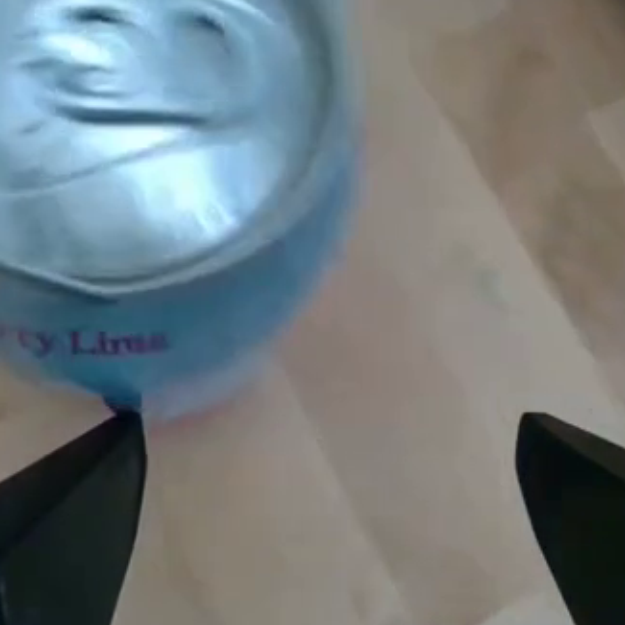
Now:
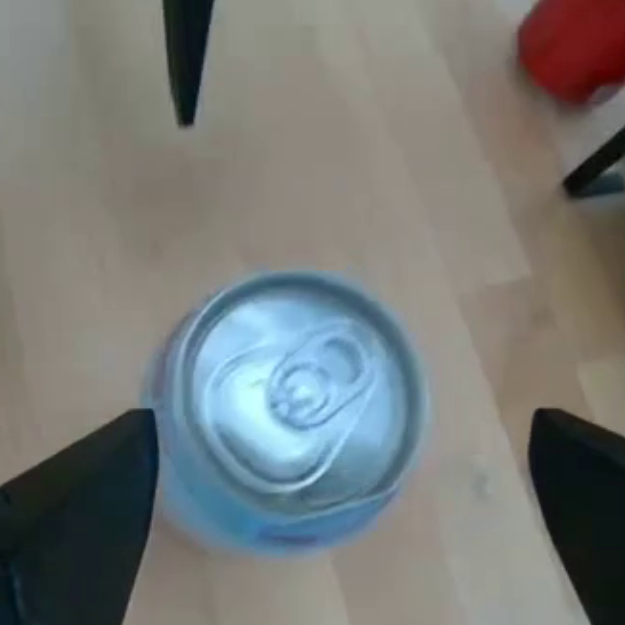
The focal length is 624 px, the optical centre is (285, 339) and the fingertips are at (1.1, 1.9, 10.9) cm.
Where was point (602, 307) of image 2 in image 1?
[610, 34]
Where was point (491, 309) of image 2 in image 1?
[458, 63]
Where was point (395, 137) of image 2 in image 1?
out of view
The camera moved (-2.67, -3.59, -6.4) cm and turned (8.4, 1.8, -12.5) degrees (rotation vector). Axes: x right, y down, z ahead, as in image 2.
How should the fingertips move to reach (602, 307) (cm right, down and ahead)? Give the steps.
In image 1: (610, 34)
Lens distortion: small
Corrected for the turn = (610, 34) rotated by (-8.4, -1.8, 12.5) degrees = (615, 212)
Disparity in y = 212 - 307 = -95 px
Pixels from centre = 212 - 339 = -127 px
Depth = (focal length · move down - pixels from centre · move ahead) / disparity = (624 · (-3.59) - (-127) · (-6.4)) / (-95) = (-2240.16 - 812.8) / (-95) = -3052.96 / (-95) = 32.1 cm
Right of the camera ≈ 16.5 cm
Down from the camera ≈ -1.6 cm
From the fingertips = (right, down, depth) - fingertips = (16.5, -1.6, 32.1) - (1.1, 1.9, 10.9) = (15.4, -3.5, 21.2) cm
Between the fingers? no
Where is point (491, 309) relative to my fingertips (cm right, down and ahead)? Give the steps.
In image 1: (458, 63)
Lens distortion: small
Corrected for the turn = (458, 63) rotated by (-8.4, -1.8, 12.5) degrees = (472, 206)
Disparity in y = 206 - 309 = -103 px
Pixels from centre = 206 - 339 = -133 px
Depth = (focal length · move down - pixels from centre · move ahead) / disparity = (624 · (-3.59) - (-133) · (-6.4)) / (-103) = (-2240.16 - 851.2) / (-103) = -3091.36 / (-103) = 30.0 cm
Right of the camera = (x - centre x) · depth / focal length = (491 - 285) · 30.0 / 624 = 9.9 cm
Down from the camera = (y - centre y) · depth / focal length = (309 - 339) · 30.0 / 624 = -1.4 cm
From the fingertips = (right, down, depth) - fingertips = (9.9, -1.4, 30.0) - (1.1, 1.9, 10.9) = (8.8, -3.3, 19.1) cm
Between the fingers? no
